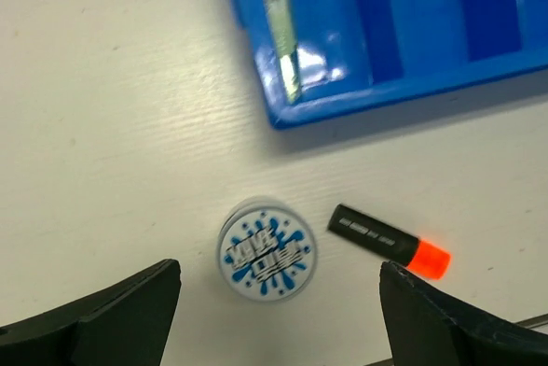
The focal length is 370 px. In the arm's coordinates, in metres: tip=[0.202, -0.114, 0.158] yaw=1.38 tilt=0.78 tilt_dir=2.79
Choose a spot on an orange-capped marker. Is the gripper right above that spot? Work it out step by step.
Orange-capped marker: at (427, 260)
Spot straight below the gripper: (263, 240)
Error right in the picture ≈ 0.138 m
Error up in the picture ≈ -0.028 m
Picture right, in the arm's axes = (cos(yaw), sin(yaw)) = (cos(1.38), sin(1.38)) = (0.190, 0.982)
Picture up, in the arm's axes = (-sin(yaw), cos(yaw)) = (-0.982, 0.190)
Move = error right × picture right + error up × picture up = 0.138 × (0.190, 0.982) + (-0.028) × (-0.982, 0.190) = (0.054, 0.130) m
New position = tip + move = (0.202, -0.114) + (0.054, 0.130) = (0.256, 0.016) m
Length of the move = √(0.054² + 0.130²) = 0.141 m
Lined up (within 0.02 m)? 0.141 ≥ 0.02, so no
